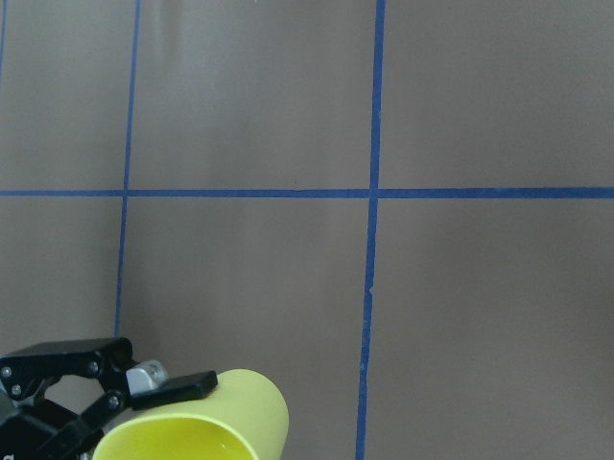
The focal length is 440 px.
Query: The spot at pixel (591,413) to the spot at pixel (475,351), how far in meters?
Result: About 0.101 metres.
Query: The spot at pixel (279,141) to the spot at pixel (561,443), how far in meters?
Result: About 0.414 metres.
Query: The spot at pixel (261,80) to the spot at pixel (15,252), how far in meters?
Result: About 0.584 metres.
Query: Which is farther out, the spot at pixel (261,80) or the spot at pixel (561,443)?
Result: The spot at pixel (261,80).
